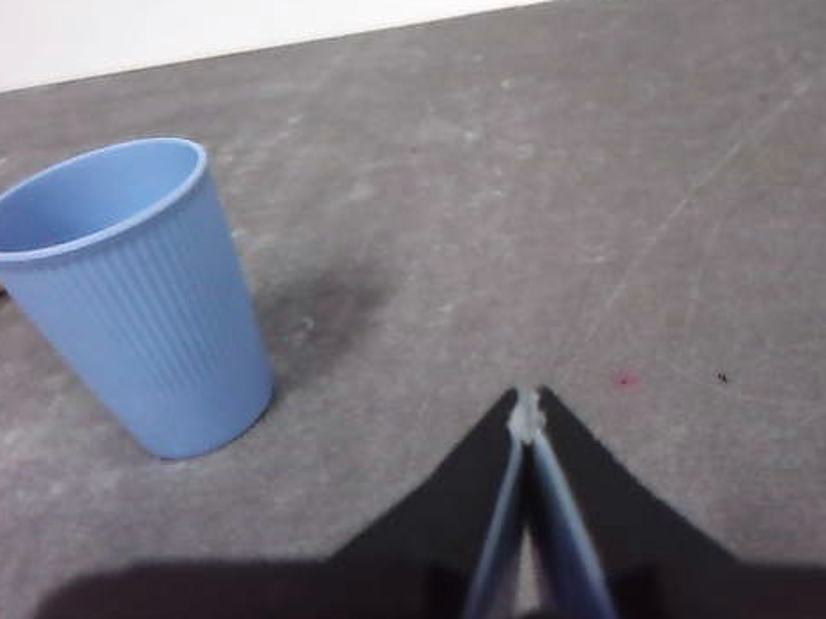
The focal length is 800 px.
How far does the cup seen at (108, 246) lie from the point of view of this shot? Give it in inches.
9.8 in
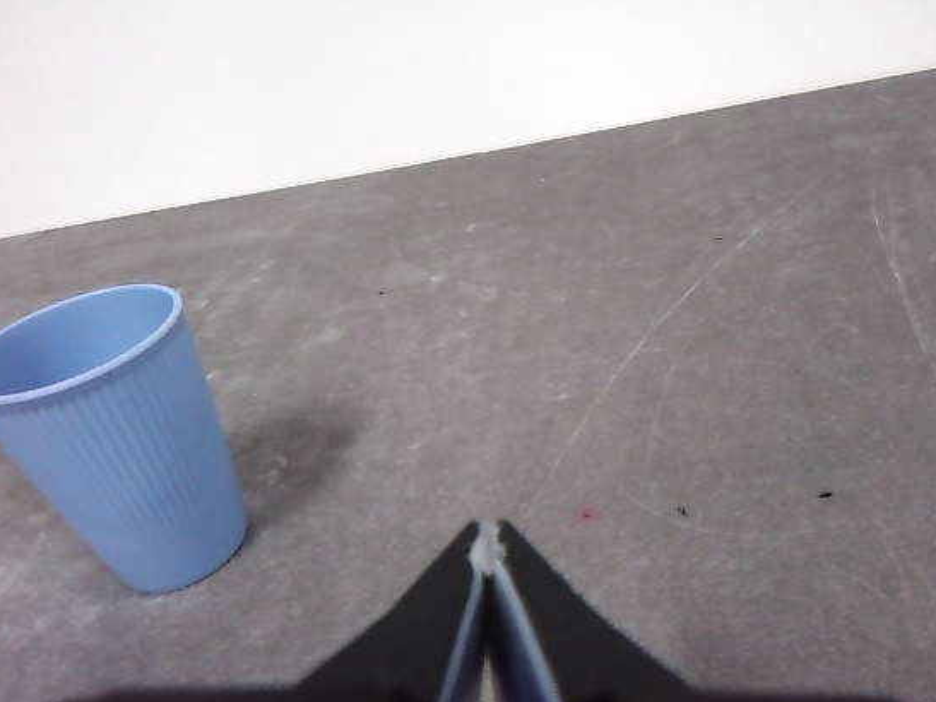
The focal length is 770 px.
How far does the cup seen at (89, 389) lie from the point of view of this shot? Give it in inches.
9.9 in
